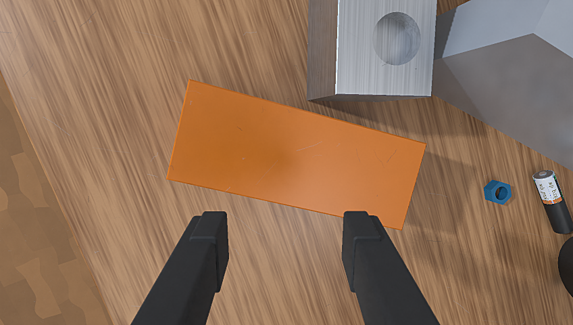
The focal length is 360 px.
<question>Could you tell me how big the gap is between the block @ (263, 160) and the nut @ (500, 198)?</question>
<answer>about 9.1 cm</answer>
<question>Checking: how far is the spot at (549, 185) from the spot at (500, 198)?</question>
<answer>about 3.7 cm</answer>
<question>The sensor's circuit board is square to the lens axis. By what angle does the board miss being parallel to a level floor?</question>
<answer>about 12 degrees</answer>
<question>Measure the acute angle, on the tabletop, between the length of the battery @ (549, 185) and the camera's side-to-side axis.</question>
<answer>about 62 degrees</answer>
